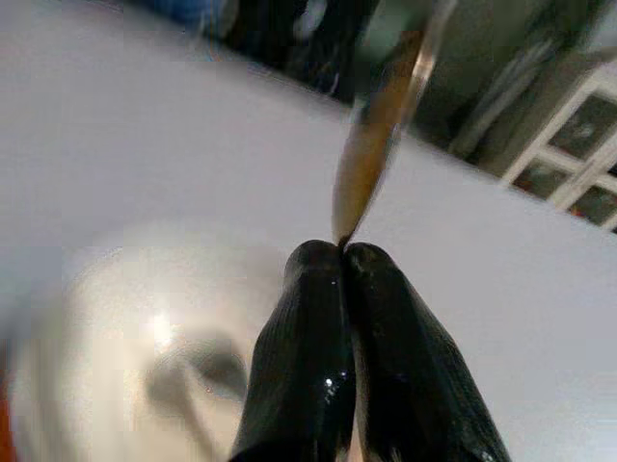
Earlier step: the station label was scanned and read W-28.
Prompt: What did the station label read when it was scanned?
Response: The station label read W-28.

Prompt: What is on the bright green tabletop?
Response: The tabletop is pale, not green; a bowl is on it.

Prompt: Where along the depth axis is pixel [393, 300], counting from the camera? I need it in mm. Digits only.
Response: 71

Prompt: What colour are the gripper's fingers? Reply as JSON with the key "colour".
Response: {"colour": "black"}

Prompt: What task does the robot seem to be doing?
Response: It seems to be moving a long, thin utensil-like object near a bowl on a table.

